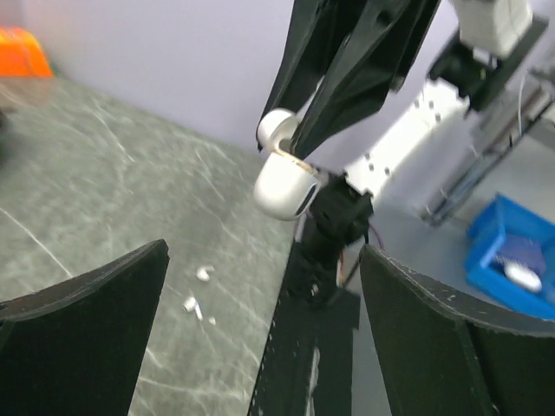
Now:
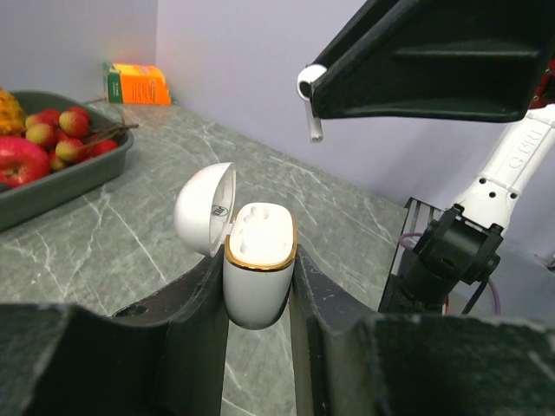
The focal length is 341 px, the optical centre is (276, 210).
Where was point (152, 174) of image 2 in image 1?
[41, 162]
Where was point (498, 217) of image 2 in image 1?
[371, 187]
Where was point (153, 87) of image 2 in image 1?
[27, 55]
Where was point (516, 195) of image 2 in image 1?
[388, 170]
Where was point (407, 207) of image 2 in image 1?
hidden
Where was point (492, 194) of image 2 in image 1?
[371, 168]
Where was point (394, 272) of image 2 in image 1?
[297, 239]
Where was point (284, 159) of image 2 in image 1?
[188, 134]
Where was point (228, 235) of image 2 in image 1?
moved
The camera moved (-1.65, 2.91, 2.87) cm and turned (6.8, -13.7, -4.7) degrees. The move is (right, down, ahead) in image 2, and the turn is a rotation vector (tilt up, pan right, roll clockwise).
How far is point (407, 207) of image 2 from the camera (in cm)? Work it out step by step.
Same point in image 1: hidden, so can't triangulate
Depth ≈ 72.5 cm
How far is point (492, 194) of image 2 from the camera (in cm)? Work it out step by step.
Same point in image 1: (371, 168)
Lens distortion: small
With the camera's turn undone = (371, 168) rotated by (-6.8, 13.7, 4.7) degrees = (468, 219)
Shift in y = 219 - 194 = 25 px
Pixels from centre = 219 - 210 = 9 px
Depth = (focal length · move down - pixels from centre · move ahead) / shift = (341 · 2.91 - 9 · 2.87) / 25 = (992.31 - 25.83) / 25 = 966.48 / 25 = 38.7 cm
